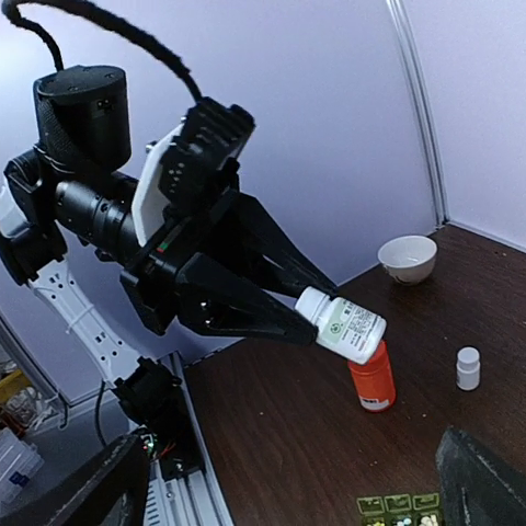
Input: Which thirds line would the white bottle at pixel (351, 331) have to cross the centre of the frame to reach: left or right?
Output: left
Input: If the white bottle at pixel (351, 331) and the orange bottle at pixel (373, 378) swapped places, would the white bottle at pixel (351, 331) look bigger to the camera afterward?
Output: no
